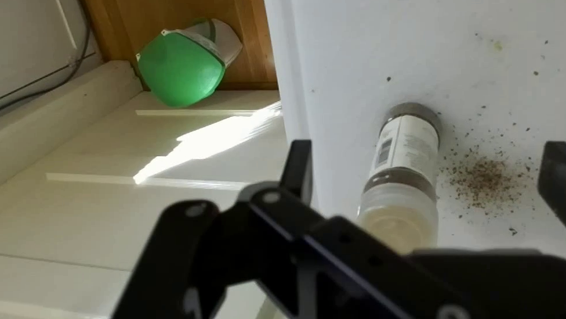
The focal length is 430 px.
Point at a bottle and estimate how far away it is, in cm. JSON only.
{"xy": [396, 215], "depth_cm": 22.0}
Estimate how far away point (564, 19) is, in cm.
26.0
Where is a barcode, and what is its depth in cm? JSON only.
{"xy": [384, 152], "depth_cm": 26.4}
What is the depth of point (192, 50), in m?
1.26
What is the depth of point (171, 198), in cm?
101.0
